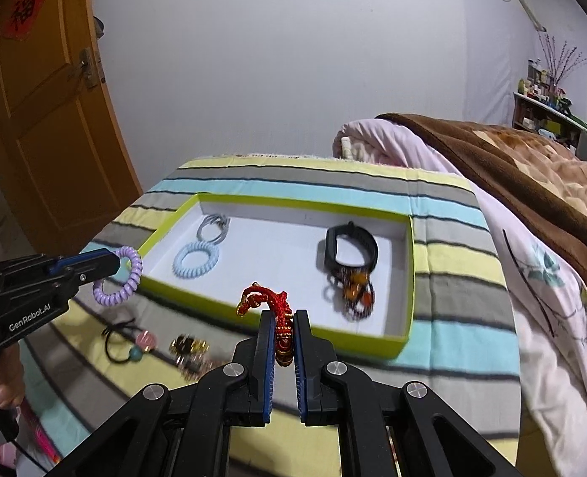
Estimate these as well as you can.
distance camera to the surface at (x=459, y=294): 20.8 cm
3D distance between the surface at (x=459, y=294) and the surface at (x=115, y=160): 118.7 cm
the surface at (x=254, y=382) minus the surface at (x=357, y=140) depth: -61.6 cm
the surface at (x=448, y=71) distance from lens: 117.3 cm
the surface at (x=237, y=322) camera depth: 21.2 cm
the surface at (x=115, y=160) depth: 87.1 cm
